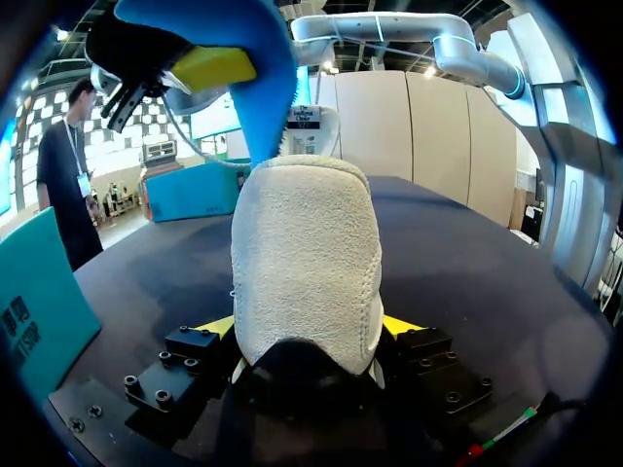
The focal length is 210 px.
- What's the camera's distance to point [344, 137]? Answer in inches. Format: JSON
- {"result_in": 80.4}
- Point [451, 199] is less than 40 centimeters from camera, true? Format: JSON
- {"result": false}
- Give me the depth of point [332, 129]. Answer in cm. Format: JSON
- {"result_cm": 17.7}
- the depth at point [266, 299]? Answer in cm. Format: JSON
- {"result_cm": 7.6}
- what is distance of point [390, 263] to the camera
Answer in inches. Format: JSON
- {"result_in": 9.1}
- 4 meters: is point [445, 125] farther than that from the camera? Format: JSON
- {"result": false}
